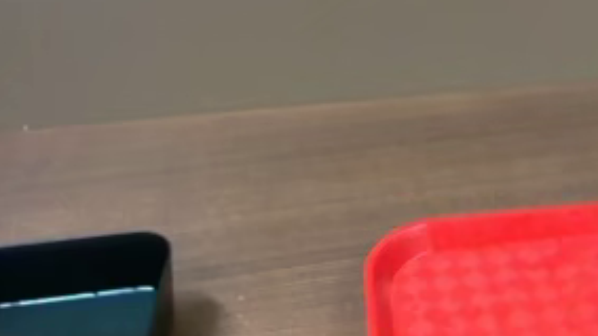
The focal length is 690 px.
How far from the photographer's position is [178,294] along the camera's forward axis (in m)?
0.409

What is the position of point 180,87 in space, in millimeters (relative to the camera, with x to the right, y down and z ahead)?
(-98, -69, 623)

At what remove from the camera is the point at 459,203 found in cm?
45.0

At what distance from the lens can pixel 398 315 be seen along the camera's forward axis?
362mm

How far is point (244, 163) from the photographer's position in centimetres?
54.1

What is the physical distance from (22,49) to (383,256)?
14.80 inches

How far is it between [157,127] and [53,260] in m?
0.233

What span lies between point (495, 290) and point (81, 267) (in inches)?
8.94

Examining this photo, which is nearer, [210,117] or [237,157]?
[237,157]

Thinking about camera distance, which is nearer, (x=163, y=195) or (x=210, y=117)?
(x=163, y=195)

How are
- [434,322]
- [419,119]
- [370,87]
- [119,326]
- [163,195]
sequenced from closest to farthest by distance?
1. [434,322]
2. [119,326]
3. [163,195]
4. [419,119]
5. [370,87]

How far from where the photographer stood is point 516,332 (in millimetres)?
336

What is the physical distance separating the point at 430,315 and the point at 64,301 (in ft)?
0.668

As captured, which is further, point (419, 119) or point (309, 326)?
point (419, 119)

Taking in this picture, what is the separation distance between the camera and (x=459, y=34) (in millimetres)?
591

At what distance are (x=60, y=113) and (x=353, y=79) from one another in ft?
0.833

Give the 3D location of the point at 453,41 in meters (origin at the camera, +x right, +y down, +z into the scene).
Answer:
(0.137, -0.112, 0.594)

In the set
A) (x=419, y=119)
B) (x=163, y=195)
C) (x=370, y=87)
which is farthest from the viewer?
(x=370, y=87)

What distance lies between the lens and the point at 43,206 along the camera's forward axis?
521 millimetres

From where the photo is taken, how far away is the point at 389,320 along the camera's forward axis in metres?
0.357

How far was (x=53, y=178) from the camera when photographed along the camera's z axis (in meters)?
0.560

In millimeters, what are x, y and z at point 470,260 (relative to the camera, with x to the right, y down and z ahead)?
(100, 55, 391)

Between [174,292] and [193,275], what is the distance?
1.7 cm
